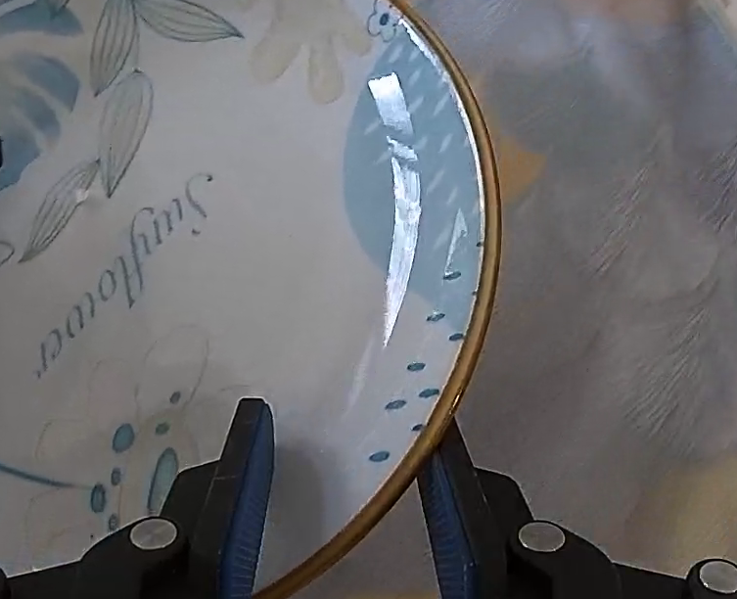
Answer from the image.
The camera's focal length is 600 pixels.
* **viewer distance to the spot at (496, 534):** 8.0 cm
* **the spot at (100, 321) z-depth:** 14.9 cm
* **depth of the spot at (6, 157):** 15.8 cm
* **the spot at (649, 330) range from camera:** 15.6 cm
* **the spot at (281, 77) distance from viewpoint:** 16.0 cm
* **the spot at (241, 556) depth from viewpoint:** 8.3 cm
